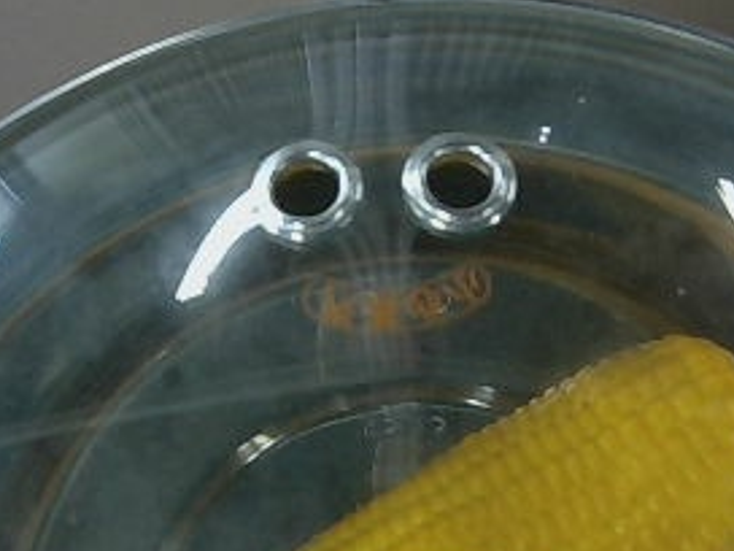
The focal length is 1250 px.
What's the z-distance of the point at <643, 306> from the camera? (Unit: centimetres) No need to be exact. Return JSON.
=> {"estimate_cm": 25}
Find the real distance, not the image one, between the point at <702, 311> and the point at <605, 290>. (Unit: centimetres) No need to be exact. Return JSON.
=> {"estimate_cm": 2}
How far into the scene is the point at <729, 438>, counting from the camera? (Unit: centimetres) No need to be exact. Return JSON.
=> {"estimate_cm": 23}
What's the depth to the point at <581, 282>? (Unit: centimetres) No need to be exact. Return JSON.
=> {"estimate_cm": 26}
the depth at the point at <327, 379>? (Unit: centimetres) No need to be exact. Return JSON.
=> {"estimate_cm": 27}
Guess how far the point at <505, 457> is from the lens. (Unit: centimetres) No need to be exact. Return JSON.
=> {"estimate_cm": 25}
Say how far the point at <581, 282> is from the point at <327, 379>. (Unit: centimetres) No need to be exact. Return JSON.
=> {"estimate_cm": 6}
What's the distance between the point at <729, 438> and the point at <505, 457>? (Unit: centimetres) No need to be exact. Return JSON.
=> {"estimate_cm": 5}
